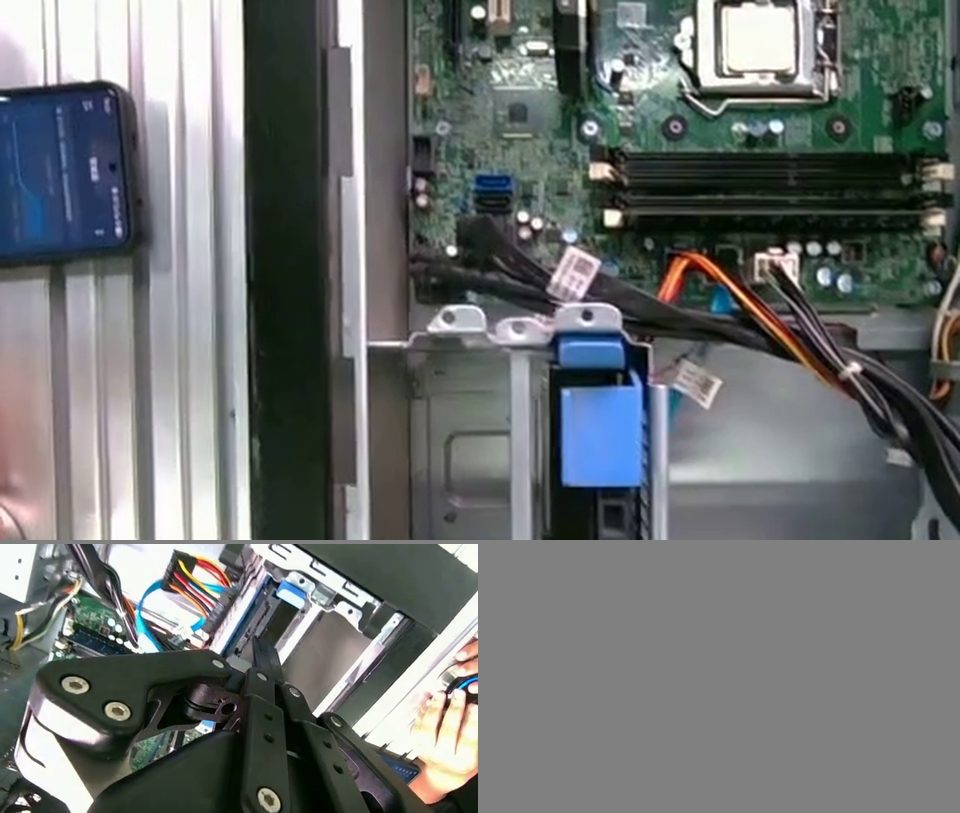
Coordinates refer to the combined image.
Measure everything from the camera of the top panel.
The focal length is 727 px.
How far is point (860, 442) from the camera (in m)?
0.352
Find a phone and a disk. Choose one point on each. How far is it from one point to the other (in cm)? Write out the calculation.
Phone: pixel (65, 168), depth ≈ 32.9 cm
Disk: pixel (599, 424), depth ≈ 19.1 cm
Offset in the image plane ≈ 26.6 cm
Depth offset = 32.9 - 19.1 = 13.8 cm
Total distance = sqrt(offset in the image plane^2 + depth offset^2) = sqrt(26.6^2 + 13.8^2) = 30.0 cm
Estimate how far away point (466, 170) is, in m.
0.327
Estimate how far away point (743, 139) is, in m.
0.328
